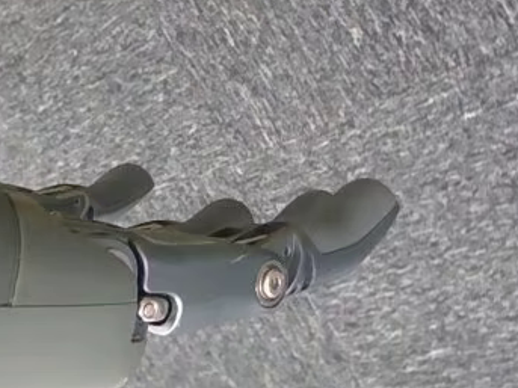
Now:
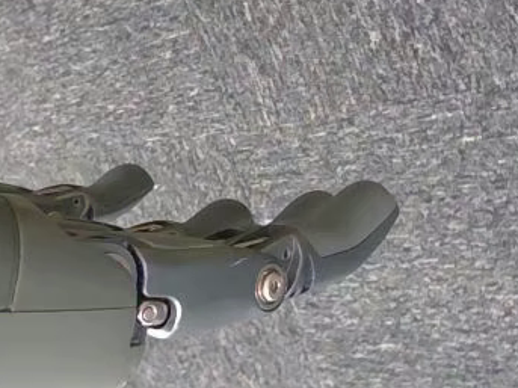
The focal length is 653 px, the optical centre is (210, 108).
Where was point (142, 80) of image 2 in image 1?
[140, 129]
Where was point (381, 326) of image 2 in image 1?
[426, 332]
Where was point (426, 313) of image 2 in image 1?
[469, 307]
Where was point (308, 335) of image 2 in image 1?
[355, 359]
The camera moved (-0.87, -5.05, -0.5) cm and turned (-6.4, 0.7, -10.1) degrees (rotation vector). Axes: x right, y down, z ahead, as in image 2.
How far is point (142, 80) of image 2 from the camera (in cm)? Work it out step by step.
Match in image 1: (140, 129)
Lens distortion: small
Corrected for the turn = (140, 129) rotated by (6.4, -0.7, 10.1) degrees = (136, 43)
Disparity in y = 43 - 80 = -37 px
Pixels from centre = 43 - 108 = -65 px
Depth = (focal length * move down - pixels from centre * move ahead) / disparity = (653 * (-5.05) - (-65) * (-0.5)) / (-37) = (-3297.65 - 32.5) / (-37) = -3330.15 / (-37) = 90.0 cm
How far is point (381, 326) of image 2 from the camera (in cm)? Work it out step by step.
Match in image 1: (426, 332)
Lens distortion: small
Corrected for the turn = (426, 332) rotated by (6.4, -0.7, 10.1) degrees = (375, 285)
Disparity in y = 285 - 326 = -41 px
Pixels from centre = 285 - 108 = 177 px
Depth = (focal length * move down - pixels from centre * move ahead) / disparity = (653 * (-5.05) - 177 * (-0.5)) / (-41) = (-3297.65 - (-88.5)) / (-41) = -3209.15 / (-41) = 78.3 cm
